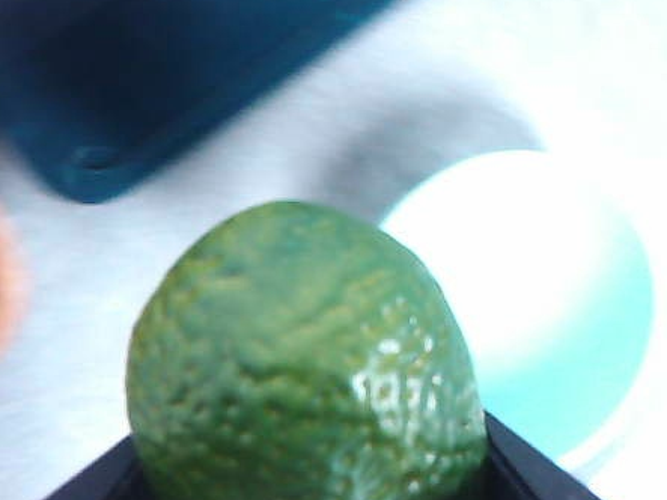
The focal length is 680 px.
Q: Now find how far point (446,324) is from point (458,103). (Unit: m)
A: About 0.210m.
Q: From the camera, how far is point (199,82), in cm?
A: Looks like 26.0cm.
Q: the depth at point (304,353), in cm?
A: 8.2cm, roughly.
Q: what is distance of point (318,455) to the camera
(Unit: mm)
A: Roughly 81mm from the viewpoint.
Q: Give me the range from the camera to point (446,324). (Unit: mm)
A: 95mm from the camera.
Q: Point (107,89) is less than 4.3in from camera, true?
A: No.
